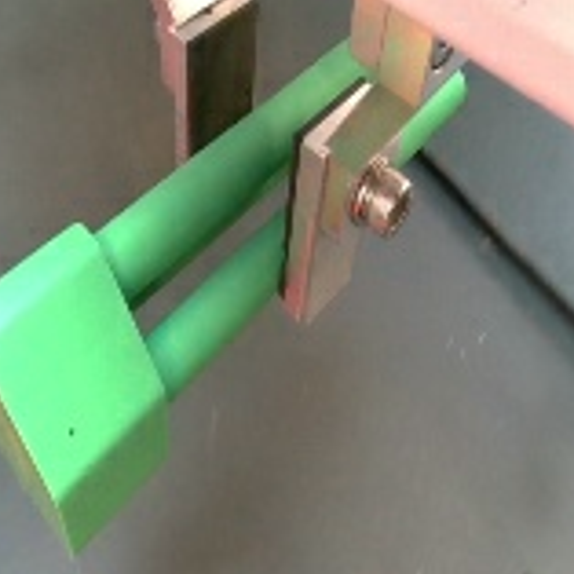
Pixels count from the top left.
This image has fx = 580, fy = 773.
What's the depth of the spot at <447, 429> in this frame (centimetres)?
27.1 cm.
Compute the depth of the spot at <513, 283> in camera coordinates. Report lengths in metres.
0.320 m.
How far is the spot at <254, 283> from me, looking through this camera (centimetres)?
14.7 cm.
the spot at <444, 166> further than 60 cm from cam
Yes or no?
No.
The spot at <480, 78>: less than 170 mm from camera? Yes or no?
No.
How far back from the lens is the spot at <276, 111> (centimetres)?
15.4 cm.
